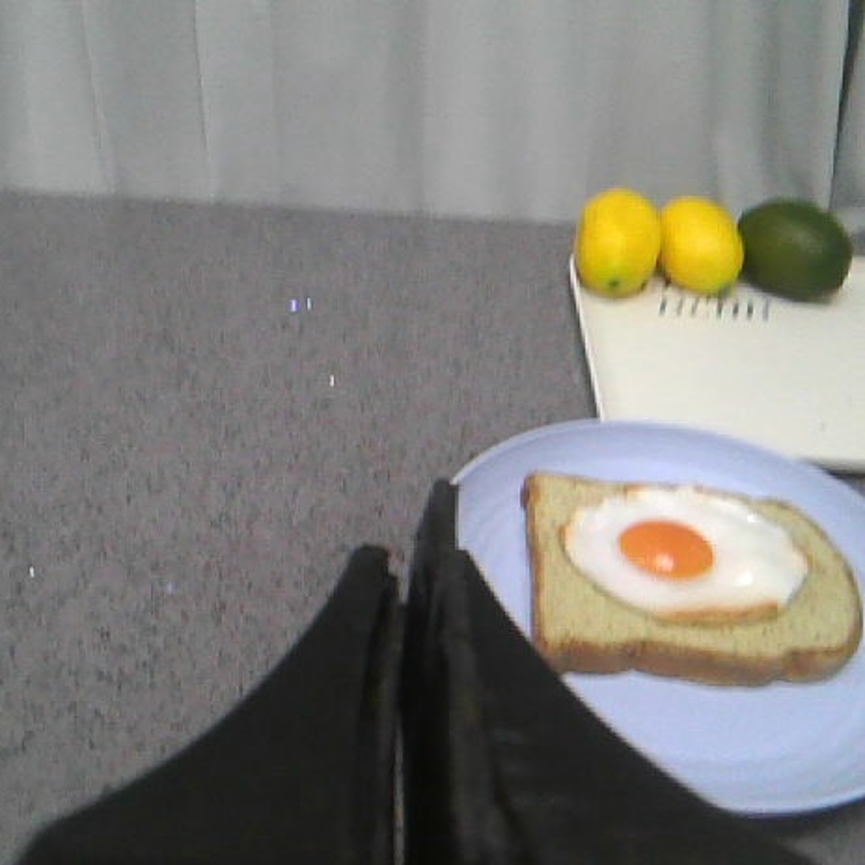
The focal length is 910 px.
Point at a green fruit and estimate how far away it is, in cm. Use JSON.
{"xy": [798, 247], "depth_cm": 64.1}
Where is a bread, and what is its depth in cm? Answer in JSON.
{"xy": [588, 632], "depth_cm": 37.8}
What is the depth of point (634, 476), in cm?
47.9
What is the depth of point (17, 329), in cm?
60.8
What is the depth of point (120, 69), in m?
0.735
